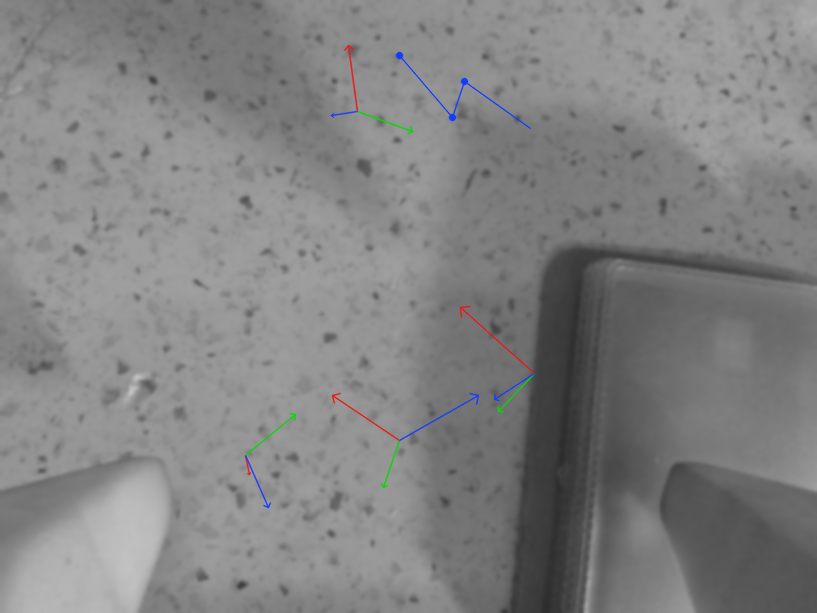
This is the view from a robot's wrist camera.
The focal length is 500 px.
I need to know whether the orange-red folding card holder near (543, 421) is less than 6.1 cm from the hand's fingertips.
yes
